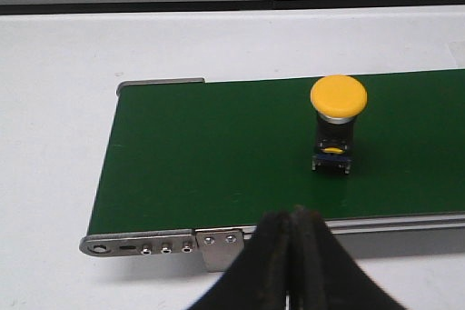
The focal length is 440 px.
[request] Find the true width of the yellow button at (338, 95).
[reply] It measures about 0.036 m.
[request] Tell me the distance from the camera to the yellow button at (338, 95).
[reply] Around 0.292 m.
